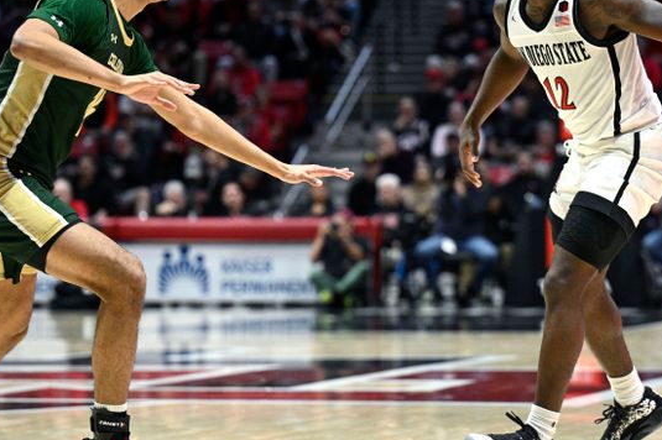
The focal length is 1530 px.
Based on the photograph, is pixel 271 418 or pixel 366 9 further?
pixel 366 9

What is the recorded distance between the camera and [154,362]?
437 inches

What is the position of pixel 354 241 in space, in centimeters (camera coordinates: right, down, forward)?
(27, 25, 1743)

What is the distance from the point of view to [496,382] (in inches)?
367

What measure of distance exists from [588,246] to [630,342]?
648cm

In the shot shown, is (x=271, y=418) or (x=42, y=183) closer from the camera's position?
(x=42, y=183)

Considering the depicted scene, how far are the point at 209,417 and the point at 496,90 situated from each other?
2.40 meters

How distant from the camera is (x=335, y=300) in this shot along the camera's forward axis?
17.4m

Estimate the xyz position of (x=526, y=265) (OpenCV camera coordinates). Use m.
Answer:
(2.16, 0.50, 16.88)

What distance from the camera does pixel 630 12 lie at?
5800 millimetres

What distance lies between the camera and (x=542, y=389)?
5945 mm

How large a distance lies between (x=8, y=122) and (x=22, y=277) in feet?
2.04

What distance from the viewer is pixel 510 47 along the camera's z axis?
6.44 m

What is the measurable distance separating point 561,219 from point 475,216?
1151cm

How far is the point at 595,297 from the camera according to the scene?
20.5 feet

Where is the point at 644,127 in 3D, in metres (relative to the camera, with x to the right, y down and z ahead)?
(1.28, -0.38, 6.20)

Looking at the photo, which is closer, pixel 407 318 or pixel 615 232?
pixel 615 232

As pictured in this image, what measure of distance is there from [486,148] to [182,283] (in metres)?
4.22

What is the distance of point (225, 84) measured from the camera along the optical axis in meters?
21.0

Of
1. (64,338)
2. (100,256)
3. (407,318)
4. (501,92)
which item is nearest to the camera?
(100,256)

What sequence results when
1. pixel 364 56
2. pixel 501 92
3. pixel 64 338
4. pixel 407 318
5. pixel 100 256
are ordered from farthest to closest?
pixel 364 56 → pixel 407 318 → pixel 64 338 → pixel 501 92 → pixel 100 256

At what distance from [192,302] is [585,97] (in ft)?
41.2

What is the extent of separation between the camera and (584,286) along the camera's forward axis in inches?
234
